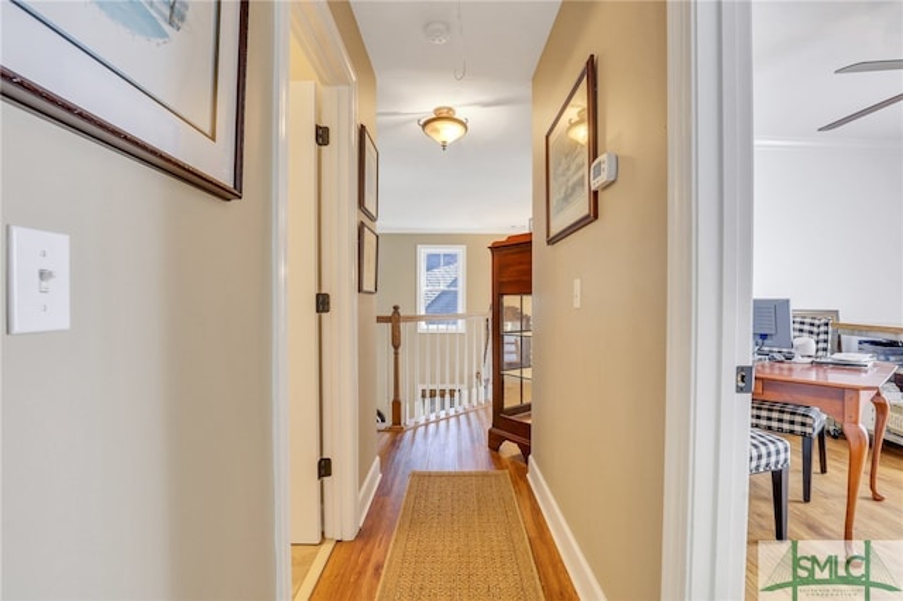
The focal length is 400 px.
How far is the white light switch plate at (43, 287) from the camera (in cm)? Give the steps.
Edges: (39, 229), (39, 332)
Real size ≈ 11.8 cm
Size in the image = 332 - 229 = 103 px
Depth = focal length * real size / size in the image = 400 * 11.8 / 103 = 45.8 cm
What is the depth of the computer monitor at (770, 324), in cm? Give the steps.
Edges: (772, 298), (772, 349)
Real size ≈ 32.9 cm
Size in the image = 349 - 298 = 51 px
Depth = focal length * real size / size in the image = 400 * 32.9 / 51 = 258.0 cm
